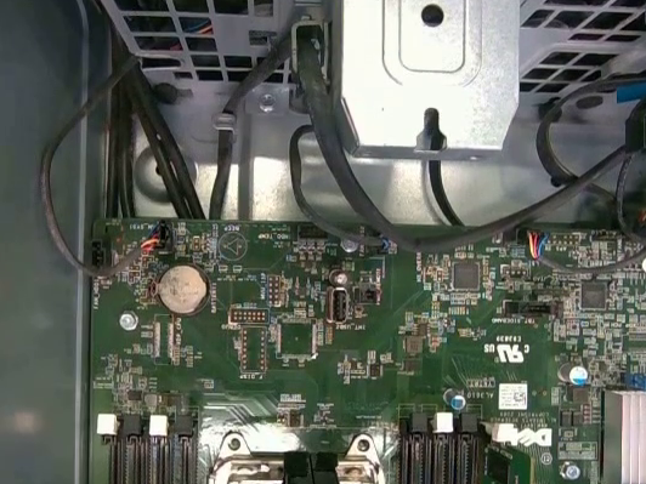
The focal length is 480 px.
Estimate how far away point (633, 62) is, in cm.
18.5
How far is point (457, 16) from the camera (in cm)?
12.8
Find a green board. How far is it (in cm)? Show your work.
Location: (479, 323)
Endpoints: (91, 384), (601, 395)
Apparent size = √((601 − 91)² + (395 − 384)²) = 510 px
Actual size ≈ 22.4 cm
Depth = focal length × actual size ÷ apparent size = 480 × 22.4 ÷ 510 = 21.1 cm
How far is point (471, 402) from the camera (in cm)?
21.0
